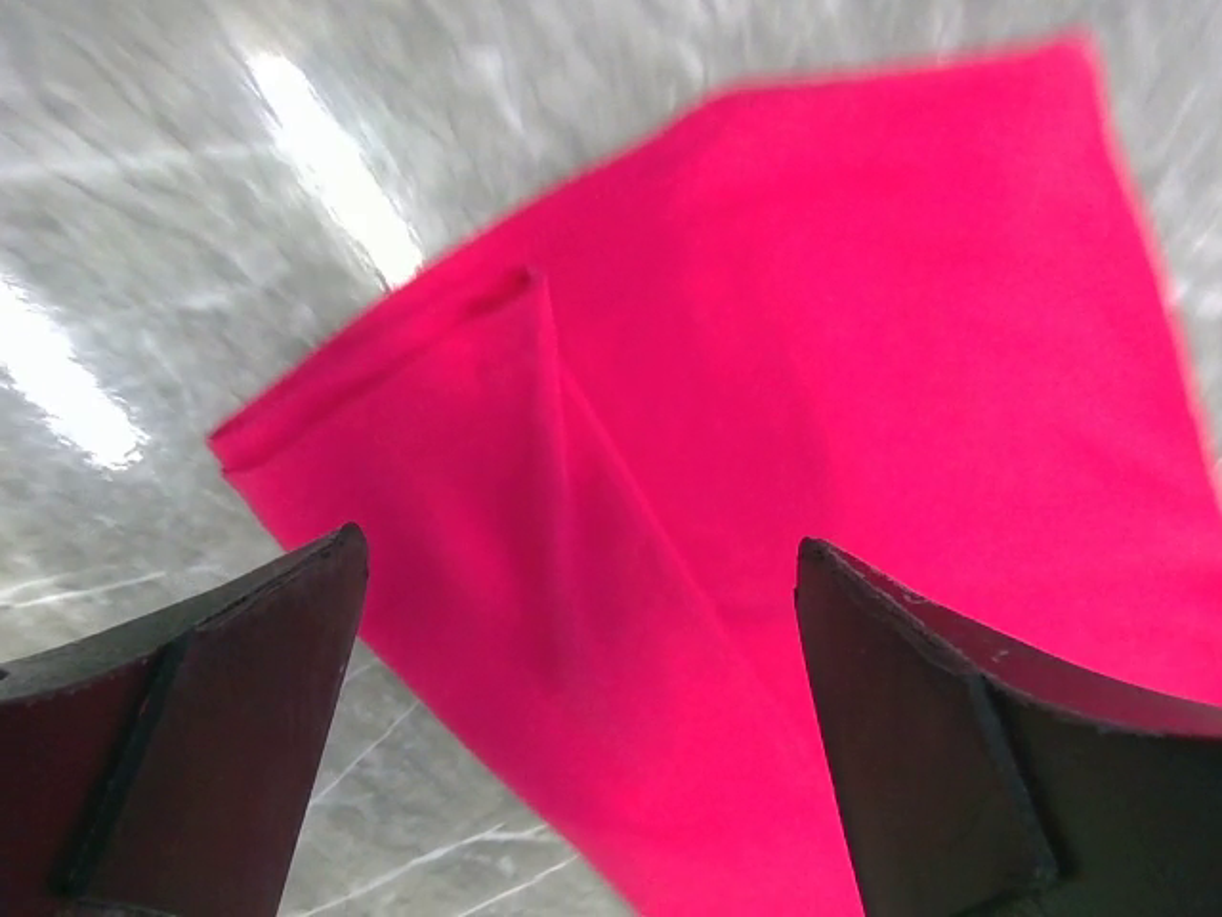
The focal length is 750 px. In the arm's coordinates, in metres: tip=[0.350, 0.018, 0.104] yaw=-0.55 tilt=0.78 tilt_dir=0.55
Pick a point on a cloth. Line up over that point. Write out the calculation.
Cloth: at (854, 314)
Spot straight below the gripper: (472, 465)
Error right in the picture ≈ 0.141 m
Error up in the picture ≈ 0.046 m
Picture right, in the arm's axes = (cos(yaw), sin(yaw)) = (cos(-0.55), sin(-0.55)) = (0.853, -0.523)
Picture up, in the arm's axes = (-sin(yaw), cos(yaw)) = (0.523, 0.853)
Move = error right × picture right + error up × picture up = 0.141 × (0.853, -0.523) + 0.046 × (0.523, 0.853) = (0.144, -0.035) m
Goal = tip + move = (0.350, 0.018) + (0.144, -0.035) = (0.494, -0.017) m
Distance to move = √(0.144² + (-0.035)²) = 0.148 m
Lined up to begin with (within 0.02 m)? 0.148 ≥ 0.02, so no
